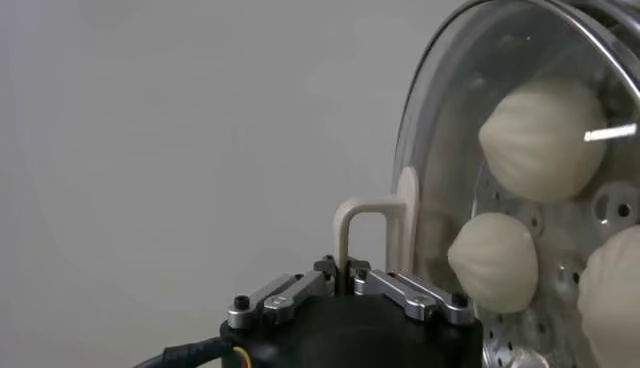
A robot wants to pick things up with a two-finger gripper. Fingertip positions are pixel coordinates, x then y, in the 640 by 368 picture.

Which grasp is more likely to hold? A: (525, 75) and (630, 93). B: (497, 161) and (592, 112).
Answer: B

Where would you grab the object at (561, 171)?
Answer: [[528, 82], [535, 216]]

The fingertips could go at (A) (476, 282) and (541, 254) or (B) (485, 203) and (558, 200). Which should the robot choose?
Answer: A

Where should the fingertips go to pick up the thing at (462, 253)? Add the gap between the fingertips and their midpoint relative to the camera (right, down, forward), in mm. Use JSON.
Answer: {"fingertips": [[493, 204], [511, 323]], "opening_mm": 89, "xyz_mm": [136, 56, 248]}

